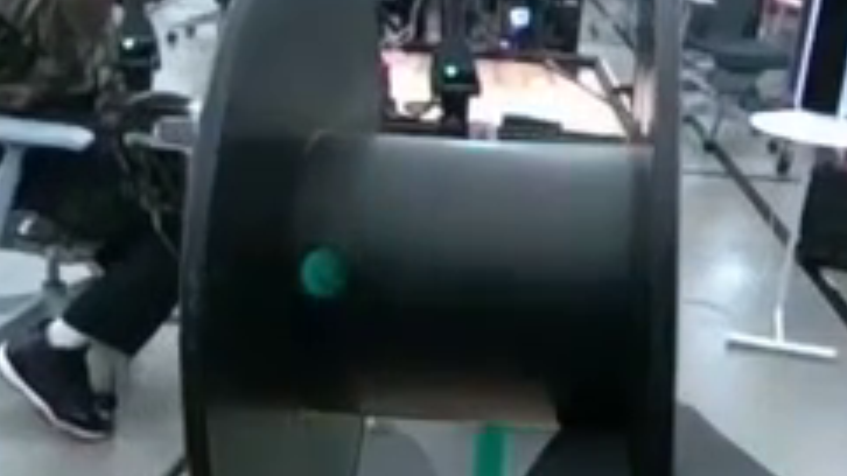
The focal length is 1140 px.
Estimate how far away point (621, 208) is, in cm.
10.8
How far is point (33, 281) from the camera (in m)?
3.406
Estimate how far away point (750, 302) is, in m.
3.913
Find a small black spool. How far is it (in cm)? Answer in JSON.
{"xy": [425, 274], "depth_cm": 10.7}
